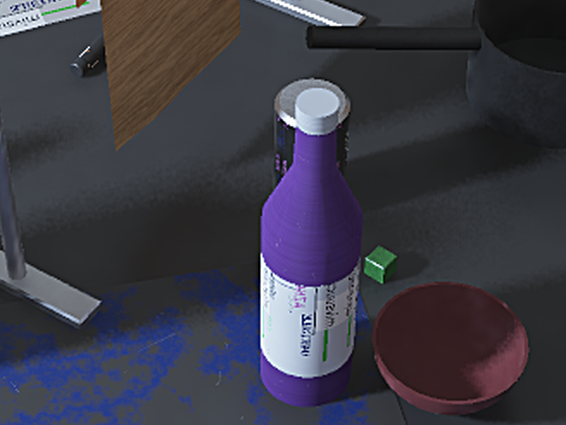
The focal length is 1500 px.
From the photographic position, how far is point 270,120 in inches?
57.80

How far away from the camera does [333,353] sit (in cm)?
118.8

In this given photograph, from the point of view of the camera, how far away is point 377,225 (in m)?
1.373

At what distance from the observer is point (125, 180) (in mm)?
1407

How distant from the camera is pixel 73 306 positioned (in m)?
1.283

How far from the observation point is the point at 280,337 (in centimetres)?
117.6

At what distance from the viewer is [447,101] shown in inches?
58.72

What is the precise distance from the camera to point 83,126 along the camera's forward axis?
1.457m
